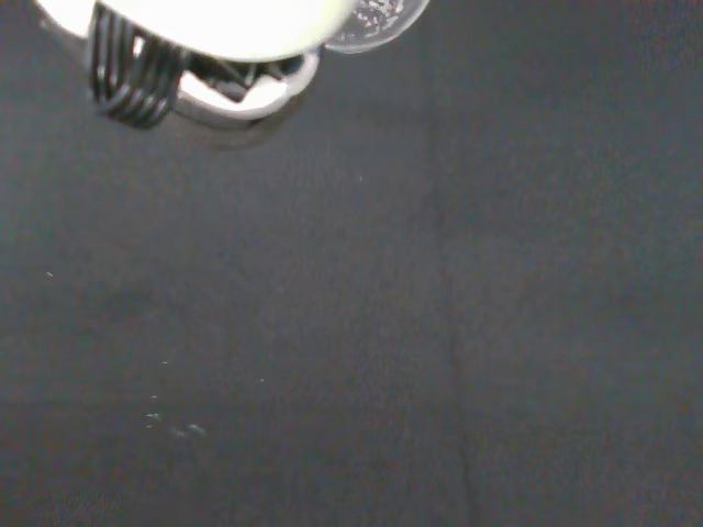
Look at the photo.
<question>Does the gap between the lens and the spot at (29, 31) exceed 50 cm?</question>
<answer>Nope.</answer>
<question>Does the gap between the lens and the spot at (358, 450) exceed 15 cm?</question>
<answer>Yep.</answer>
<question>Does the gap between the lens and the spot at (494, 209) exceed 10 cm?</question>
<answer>Yep.</answer>
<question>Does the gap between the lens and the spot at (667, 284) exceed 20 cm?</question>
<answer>Yep.</answer>
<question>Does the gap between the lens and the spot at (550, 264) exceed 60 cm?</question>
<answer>Nope.</answer>
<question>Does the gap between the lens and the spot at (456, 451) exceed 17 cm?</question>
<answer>Yep.</answer>
